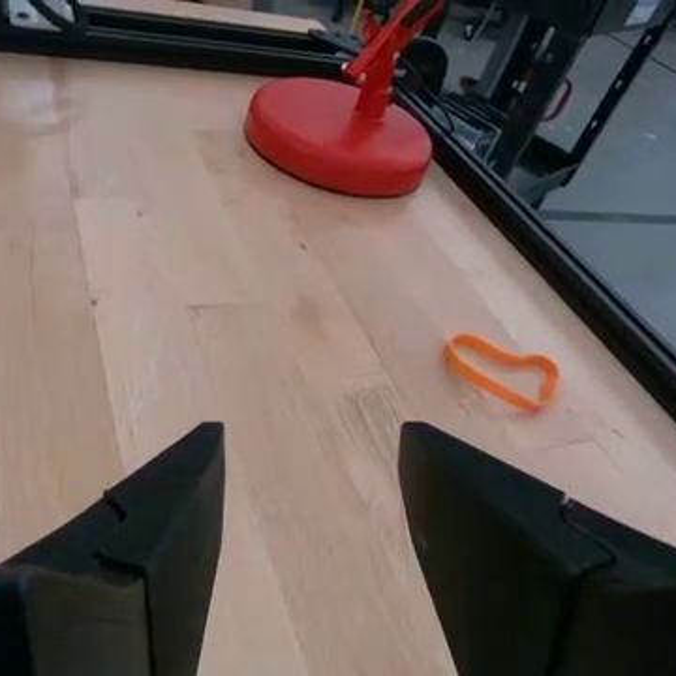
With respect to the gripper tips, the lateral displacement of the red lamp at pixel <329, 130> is 4.5 centimeters right.
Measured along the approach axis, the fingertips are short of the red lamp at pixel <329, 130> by 37.2 centimeters.
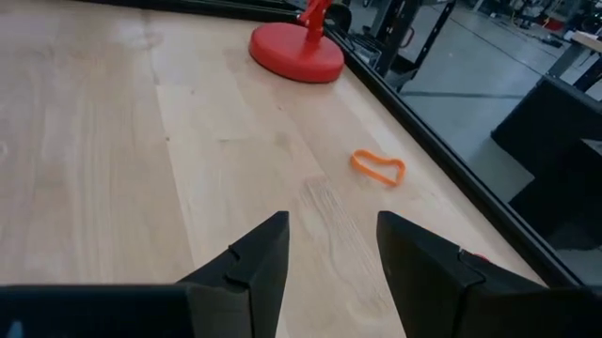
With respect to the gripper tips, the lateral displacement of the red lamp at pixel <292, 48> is 2.7 centimeters left.
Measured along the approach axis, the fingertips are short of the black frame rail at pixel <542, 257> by 14.7 centimeters.
